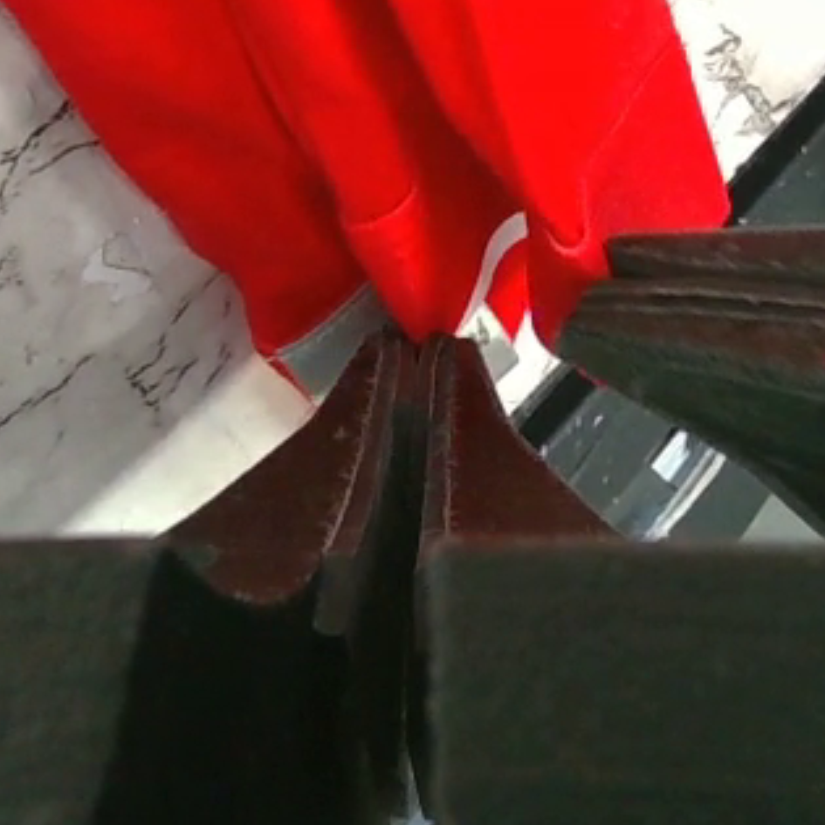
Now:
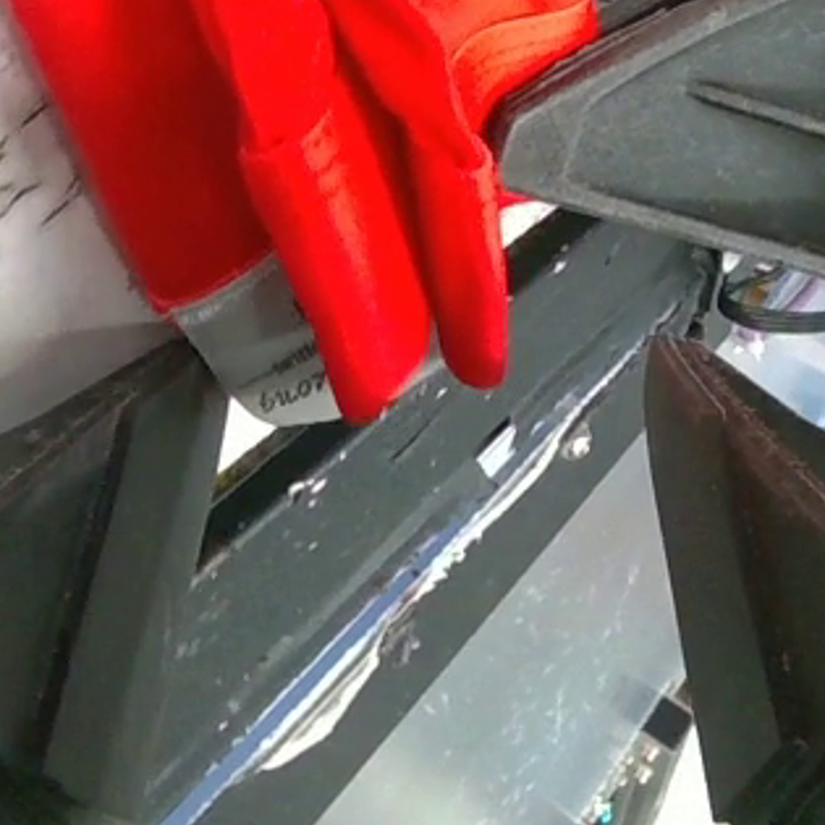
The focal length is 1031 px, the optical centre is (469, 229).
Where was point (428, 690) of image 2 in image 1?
hidden
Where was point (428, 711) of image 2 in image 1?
hidden
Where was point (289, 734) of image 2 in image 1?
hidden
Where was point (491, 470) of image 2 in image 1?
[666, 475]
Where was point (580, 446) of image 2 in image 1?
hidden
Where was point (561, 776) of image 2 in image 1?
hidden
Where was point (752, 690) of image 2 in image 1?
on the gripper
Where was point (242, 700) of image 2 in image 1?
hidden
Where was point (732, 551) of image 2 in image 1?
on the gripper
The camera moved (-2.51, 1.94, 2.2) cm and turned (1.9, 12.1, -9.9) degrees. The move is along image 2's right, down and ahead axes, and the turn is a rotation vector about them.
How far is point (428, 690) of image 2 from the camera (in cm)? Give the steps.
Match in image 1: hidden, so can't triangulate
Depth by eye: about 29.9 cm
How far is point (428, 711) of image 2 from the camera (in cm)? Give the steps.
Match in image 1: hidden, so can't triangulate
Depth by eye: about 30.7 cm
